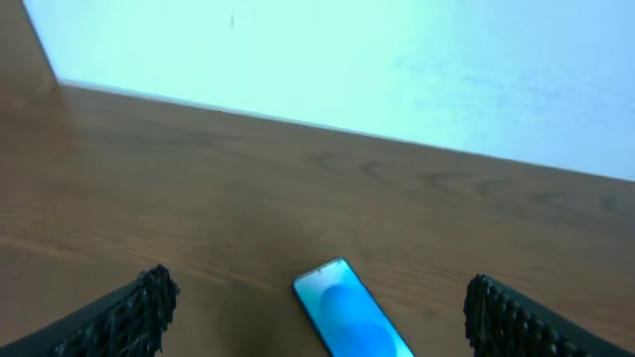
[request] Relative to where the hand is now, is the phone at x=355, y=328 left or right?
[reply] right
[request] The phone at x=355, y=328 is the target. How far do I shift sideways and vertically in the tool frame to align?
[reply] right: 0.038 m, then down: 0.216 m
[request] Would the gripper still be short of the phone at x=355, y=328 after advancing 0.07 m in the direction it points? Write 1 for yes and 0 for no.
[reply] 1
